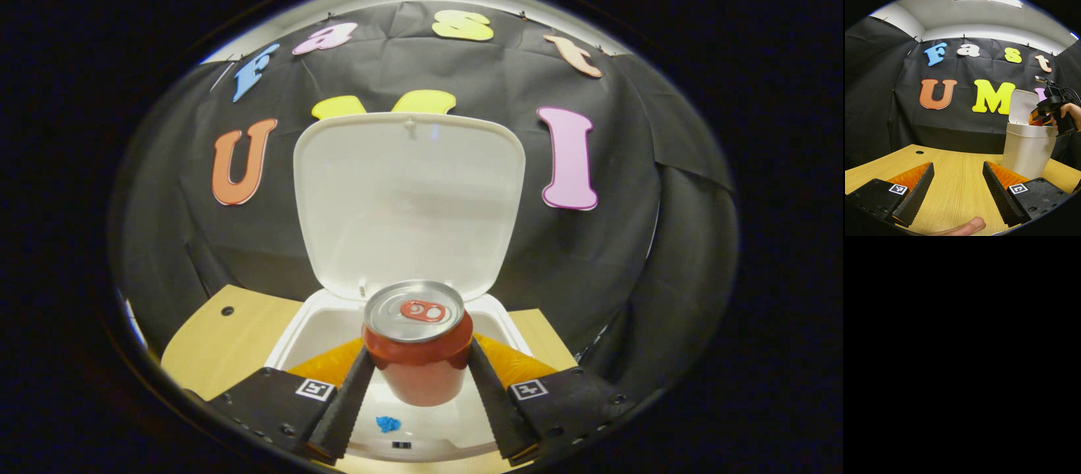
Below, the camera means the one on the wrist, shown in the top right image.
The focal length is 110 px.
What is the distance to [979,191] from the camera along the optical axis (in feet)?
0.955

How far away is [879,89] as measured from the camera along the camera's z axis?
641 millimetres

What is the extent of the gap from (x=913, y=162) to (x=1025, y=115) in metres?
0.654

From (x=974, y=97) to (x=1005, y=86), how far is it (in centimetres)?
30.0

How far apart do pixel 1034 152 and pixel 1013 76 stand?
0.843 meters

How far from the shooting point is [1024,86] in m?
0.842

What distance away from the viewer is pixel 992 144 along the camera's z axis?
75.3 cm

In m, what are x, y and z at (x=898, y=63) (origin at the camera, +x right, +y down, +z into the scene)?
(-0.639, -0.632, 0.776)

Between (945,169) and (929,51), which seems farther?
(929,51)

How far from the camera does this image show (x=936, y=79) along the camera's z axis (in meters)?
0.828

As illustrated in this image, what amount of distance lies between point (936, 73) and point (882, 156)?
38.39 inches

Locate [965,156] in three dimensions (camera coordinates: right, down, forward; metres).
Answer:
(0.015, 0.286, 0.652)

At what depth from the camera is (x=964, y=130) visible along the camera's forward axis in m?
0.772

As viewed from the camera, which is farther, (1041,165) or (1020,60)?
(1020,60)

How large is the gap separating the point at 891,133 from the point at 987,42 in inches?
57.65

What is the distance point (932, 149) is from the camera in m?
0.718

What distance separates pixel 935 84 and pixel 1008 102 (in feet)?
2.087

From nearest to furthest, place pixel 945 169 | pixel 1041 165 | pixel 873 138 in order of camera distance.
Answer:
pixel 1041 165, pixel 945 169, pixel 873 138

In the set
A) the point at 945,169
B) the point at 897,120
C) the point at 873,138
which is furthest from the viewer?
the point at 897,120

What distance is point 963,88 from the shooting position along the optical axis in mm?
828

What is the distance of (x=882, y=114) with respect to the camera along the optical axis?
0.700m

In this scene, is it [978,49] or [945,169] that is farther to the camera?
[978,49]

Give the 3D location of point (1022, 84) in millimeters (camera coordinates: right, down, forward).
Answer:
(562, -362, 844)
